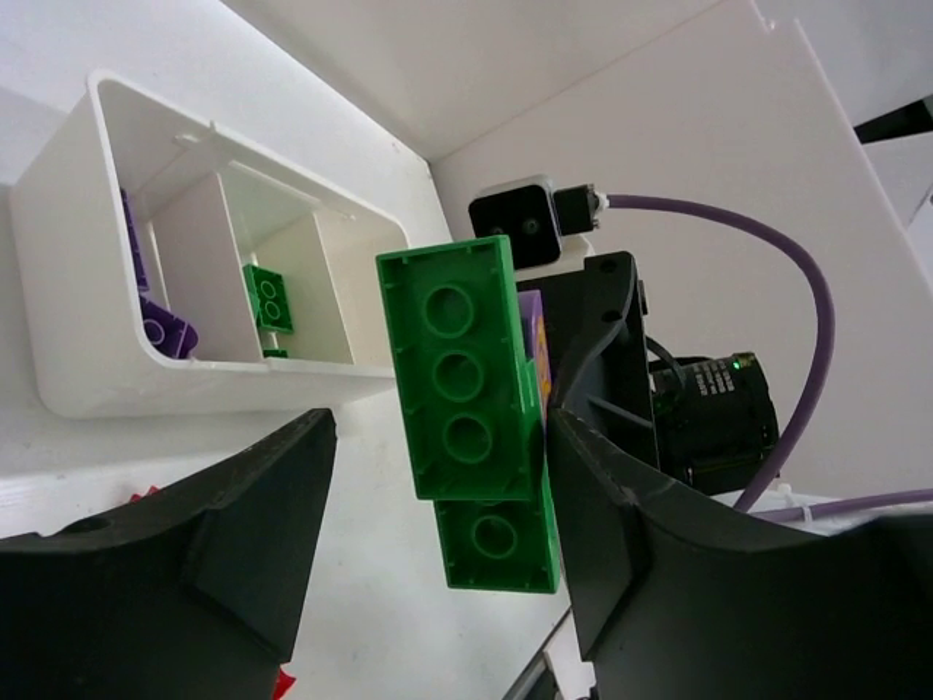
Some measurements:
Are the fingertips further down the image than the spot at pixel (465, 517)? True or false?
false
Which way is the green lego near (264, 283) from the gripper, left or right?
left
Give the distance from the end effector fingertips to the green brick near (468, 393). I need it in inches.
about 0.5 in
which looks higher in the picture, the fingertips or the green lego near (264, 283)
the green lego near (264, 283)
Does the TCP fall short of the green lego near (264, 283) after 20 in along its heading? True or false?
false
